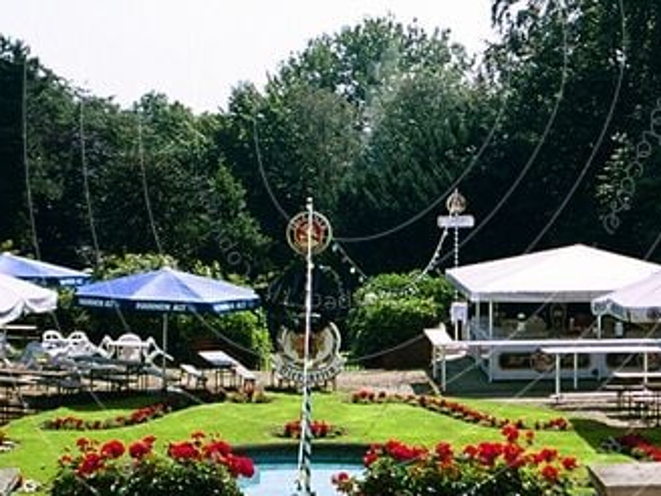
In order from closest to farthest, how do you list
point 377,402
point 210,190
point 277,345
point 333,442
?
point 333,442, point 377,402, point 277,345, point 210,190

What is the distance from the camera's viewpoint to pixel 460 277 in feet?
62.4

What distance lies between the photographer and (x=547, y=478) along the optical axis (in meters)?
7.88

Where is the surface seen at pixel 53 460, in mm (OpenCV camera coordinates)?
(-2553, 1951, 12418)

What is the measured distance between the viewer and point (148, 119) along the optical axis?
86.9 ft

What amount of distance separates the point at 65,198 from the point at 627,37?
33.8 ft

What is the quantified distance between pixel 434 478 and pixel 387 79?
63.3 feet

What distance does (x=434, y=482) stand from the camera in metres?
8.24

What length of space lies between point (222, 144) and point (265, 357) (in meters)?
8.81

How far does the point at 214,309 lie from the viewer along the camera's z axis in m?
16.2

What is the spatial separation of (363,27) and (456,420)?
713 inches

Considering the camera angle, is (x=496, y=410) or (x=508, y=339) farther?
(x=508, y=339)

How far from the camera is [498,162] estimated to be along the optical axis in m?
24.3

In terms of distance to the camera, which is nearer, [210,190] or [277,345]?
[277,345]

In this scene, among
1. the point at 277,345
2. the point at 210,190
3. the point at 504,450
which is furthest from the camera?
the point at 210,190

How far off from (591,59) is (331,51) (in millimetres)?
8475

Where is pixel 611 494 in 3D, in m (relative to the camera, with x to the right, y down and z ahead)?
(1.09, 0.96, 5.14)

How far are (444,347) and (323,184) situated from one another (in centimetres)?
746

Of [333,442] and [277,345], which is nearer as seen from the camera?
[333,442]

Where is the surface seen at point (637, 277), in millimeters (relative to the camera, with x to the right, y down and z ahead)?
(4143, 392, 17618)

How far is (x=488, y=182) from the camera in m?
24.4

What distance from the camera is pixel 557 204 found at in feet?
79.6

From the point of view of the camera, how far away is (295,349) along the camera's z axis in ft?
63.5
